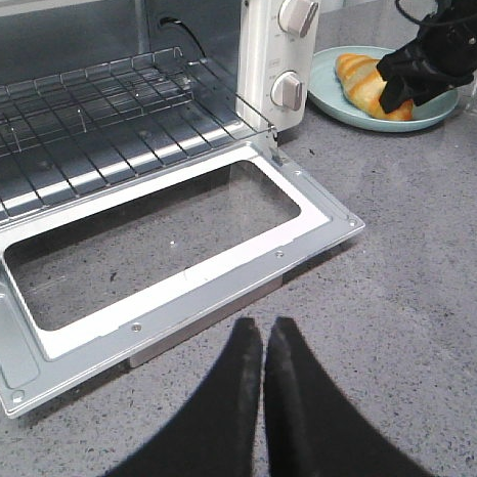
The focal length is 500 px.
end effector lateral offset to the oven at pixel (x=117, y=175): Left by 12.3 centimetres
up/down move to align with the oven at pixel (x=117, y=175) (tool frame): Down by 5.1 centimetres
